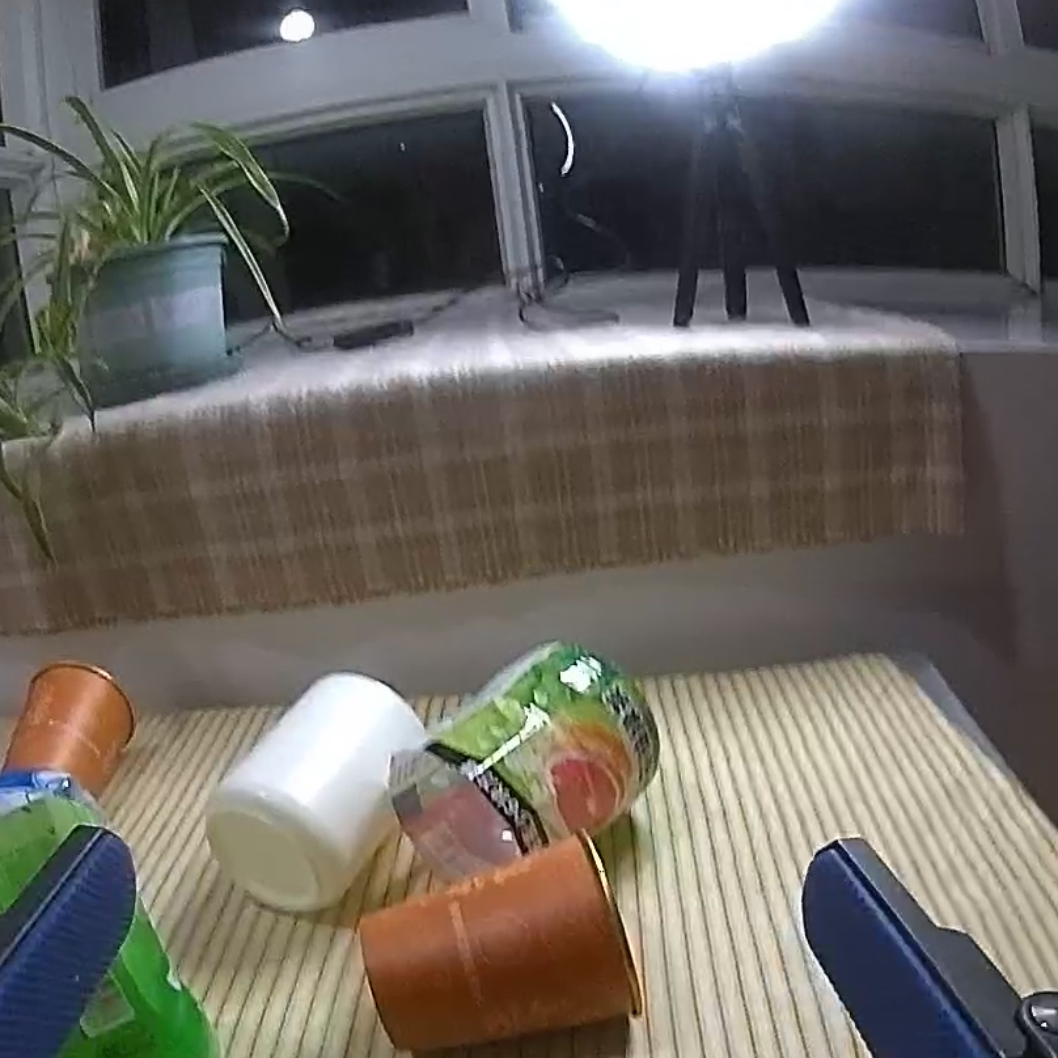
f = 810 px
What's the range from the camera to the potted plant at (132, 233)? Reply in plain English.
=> From where the picture was taken, the potted plant at (132, 233) is about 54 centimetres away.
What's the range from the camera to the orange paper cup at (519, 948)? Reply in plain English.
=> From where the picture was taken, the orange paper cup at (519, 948) is about 24 centimetres away.
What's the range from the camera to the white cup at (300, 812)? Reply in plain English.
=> From where the picture was taken, the white cup at (300, 812) is about 31 centimetres away.
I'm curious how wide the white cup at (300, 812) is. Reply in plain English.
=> The white cup at (300, 812) has a width of 7 centimetres.
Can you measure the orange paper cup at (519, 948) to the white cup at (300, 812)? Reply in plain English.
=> Measured in 3D, the distance from the orange paper cup at (519, 948) to the white cup at (300, 812) is 11 centimetres.
